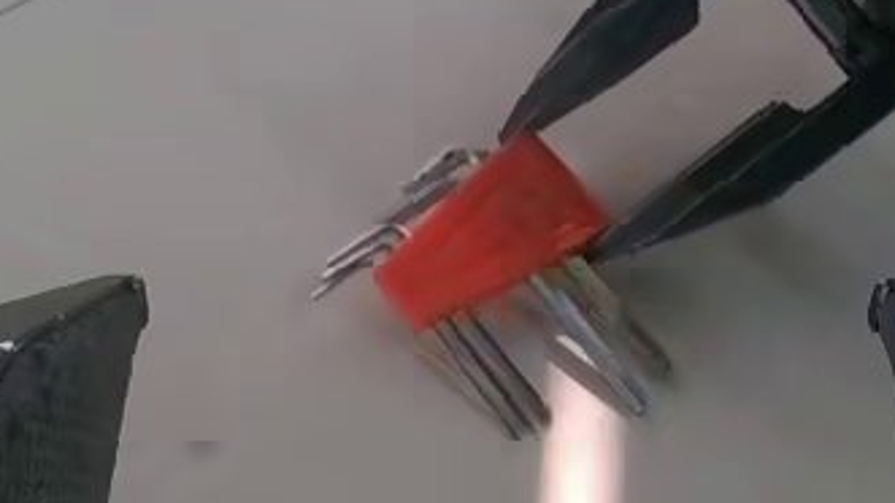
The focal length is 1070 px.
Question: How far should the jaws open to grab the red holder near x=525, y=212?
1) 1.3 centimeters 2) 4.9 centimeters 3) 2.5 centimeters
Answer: 3

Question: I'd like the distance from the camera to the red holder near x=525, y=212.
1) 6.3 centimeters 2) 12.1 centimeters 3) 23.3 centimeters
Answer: 3

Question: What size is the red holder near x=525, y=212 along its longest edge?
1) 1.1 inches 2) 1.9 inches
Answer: 2

